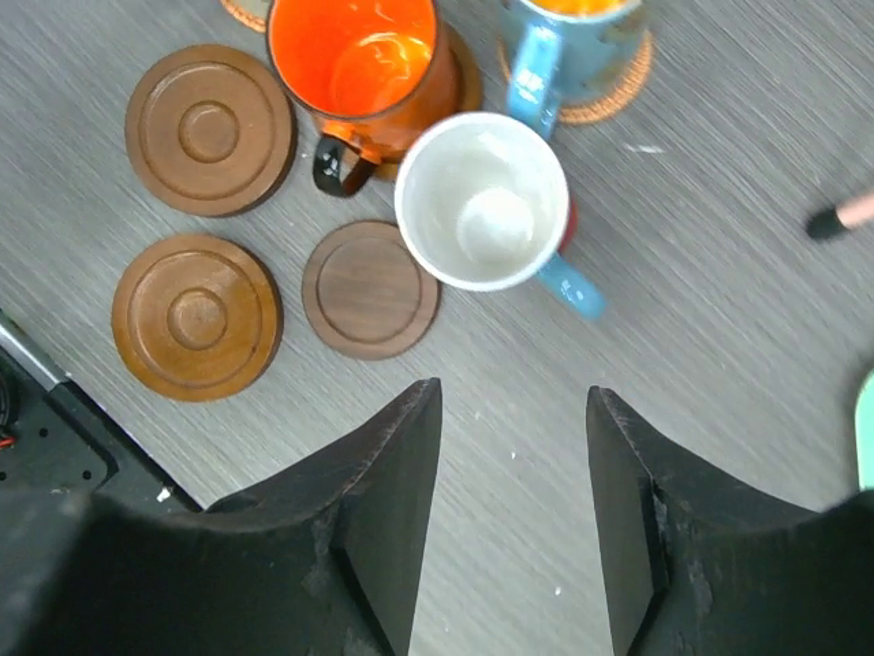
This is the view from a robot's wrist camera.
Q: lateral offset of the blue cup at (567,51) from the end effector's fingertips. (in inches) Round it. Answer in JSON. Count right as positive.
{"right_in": 1}
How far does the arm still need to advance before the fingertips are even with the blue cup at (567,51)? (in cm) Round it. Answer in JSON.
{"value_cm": 20}
